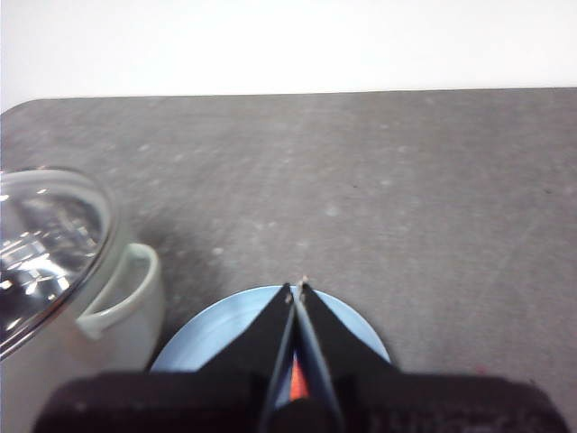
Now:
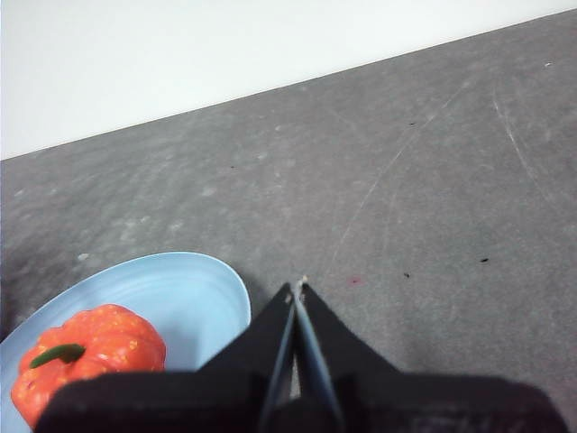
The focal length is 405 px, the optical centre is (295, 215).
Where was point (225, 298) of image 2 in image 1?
hidden
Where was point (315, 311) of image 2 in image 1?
on the gripper
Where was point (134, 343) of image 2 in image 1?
hidden
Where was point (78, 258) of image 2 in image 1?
[214, 251]
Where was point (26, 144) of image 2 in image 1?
[144, 88]
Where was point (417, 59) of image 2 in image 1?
[558, 100]
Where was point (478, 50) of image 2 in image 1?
out of view
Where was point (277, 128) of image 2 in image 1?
[401, 149]
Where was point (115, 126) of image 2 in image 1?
[231, 91]
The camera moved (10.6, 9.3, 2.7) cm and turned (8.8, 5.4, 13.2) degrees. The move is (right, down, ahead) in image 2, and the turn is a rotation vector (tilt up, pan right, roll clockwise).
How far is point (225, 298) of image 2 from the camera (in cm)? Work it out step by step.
In image 1: hidden, so can't triangulate
Estimated depth: about 30.2 cm
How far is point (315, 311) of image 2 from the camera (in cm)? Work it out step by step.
In image 1: it moves with the camera, so can't triangulate
Estimated depth: about 10.6 cm
